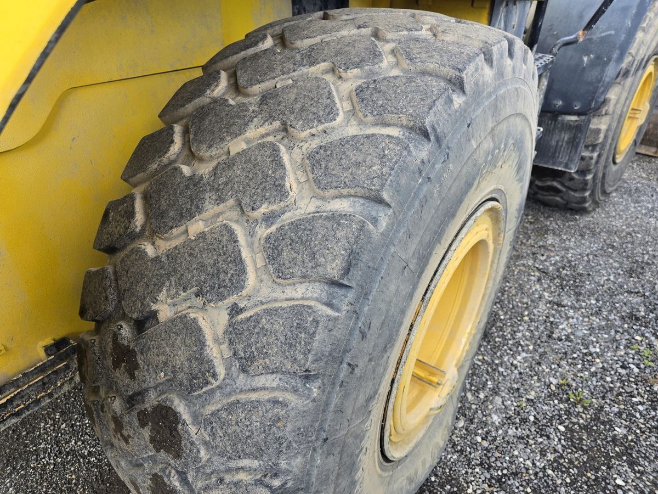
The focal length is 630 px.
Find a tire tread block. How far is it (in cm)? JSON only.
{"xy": [264, 115], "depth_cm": 99.5}
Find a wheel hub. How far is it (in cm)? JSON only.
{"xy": [441, 335], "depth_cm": 152.5}
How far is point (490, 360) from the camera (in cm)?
173.6
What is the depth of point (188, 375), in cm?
92.5
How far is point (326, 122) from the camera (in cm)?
96.7
